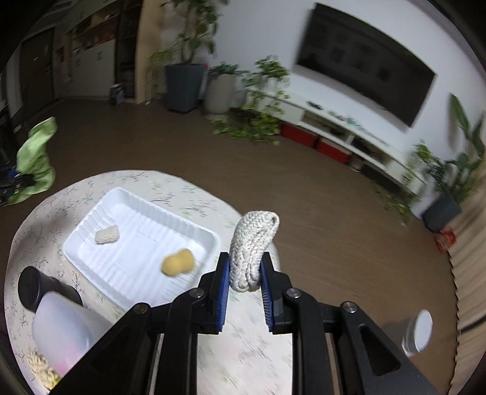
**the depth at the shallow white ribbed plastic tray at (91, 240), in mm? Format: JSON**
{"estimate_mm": 285}

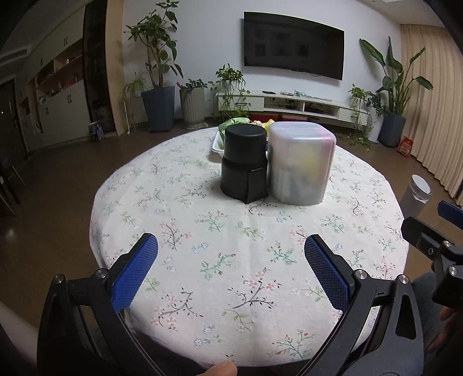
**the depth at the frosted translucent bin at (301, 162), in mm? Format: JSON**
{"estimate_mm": 250}

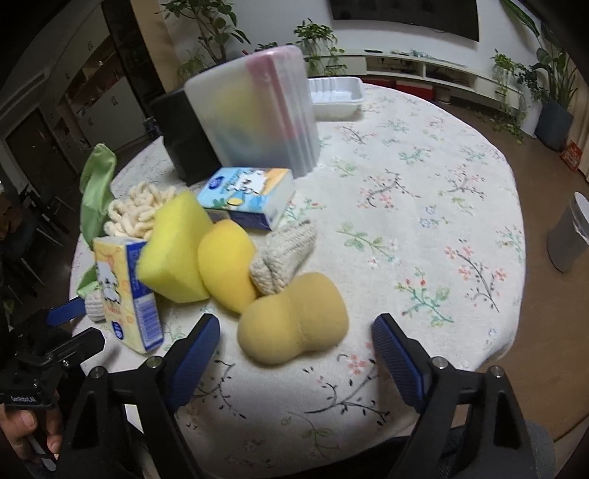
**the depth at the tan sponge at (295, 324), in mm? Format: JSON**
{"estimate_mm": 95}

